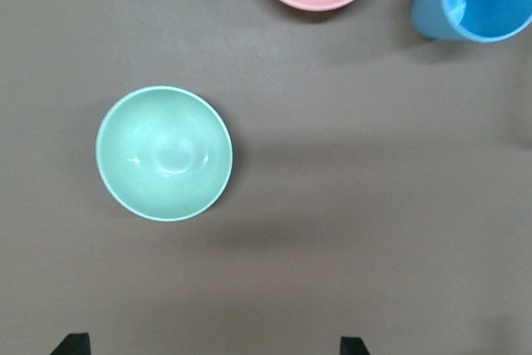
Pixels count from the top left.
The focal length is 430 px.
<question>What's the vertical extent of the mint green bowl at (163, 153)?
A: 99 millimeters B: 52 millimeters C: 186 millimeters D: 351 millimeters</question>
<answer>B: 52 millimeters</answer>
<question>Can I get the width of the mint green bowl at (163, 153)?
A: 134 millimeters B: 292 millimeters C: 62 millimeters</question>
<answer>A: 134 millimeters</answer>
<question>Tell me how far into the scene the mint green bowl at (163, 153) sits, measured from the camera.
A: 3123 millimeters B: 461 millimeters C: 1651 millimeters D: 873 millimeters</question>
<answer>B: 461 millimeters</answer>
